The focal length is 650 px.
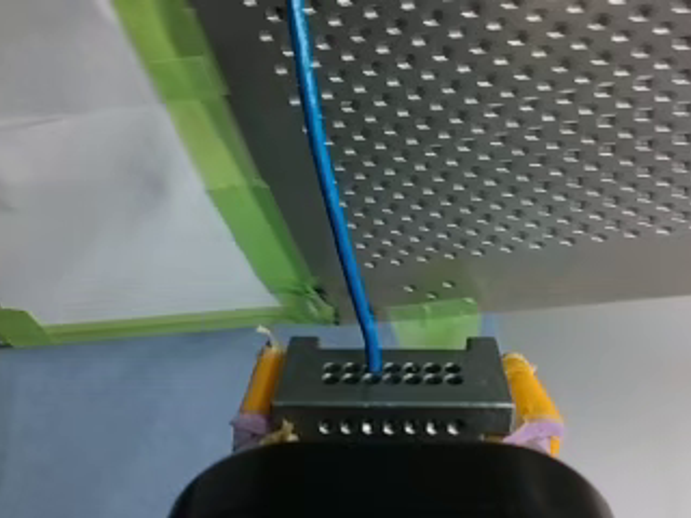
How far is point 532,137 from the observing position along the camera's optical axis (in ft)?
1.247

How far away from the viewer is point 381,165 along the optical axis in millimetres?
410

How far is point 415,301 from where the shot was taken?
50.0cm

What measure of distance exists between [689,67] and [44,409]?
0.688m

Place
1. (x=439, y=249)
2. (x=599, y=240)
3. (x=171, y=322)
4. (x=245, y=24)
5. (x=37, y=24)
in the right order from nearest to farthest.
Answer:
(x=245, y=24) < (x=37, y=24) < (x=599, y=240) < (x=439, y=249) < (x=171, y=322)

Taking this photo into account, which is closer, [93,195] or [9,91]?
[9,91]

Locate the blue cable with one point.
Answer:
(329, 195)

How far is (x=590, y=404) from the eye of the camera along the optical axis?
725 millimetres

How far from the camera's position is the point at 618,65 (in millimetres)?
340

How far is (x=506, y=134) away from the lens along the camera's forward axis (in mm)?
384

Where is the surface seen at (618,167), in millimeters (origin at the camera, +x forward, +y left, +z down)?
(383, -164, -55)

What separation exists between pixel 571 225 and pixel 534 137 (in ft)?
0.244

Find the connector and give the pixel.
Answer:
(394, 378)

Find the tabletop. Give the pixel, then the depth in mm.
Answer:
[625, 162], 381 mm

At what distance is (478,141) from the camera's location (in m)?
0.386

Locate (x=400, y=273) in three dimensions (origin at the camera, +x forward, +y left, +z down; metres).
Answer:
(0.480, -0.041, 0.010)

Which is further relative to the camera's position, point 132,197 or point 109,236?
point 109,236

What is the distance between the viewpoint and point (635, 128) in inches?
14.30

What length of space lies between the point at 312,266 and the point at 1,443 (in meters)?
0.475

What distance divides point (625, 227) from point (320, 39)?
0.226m
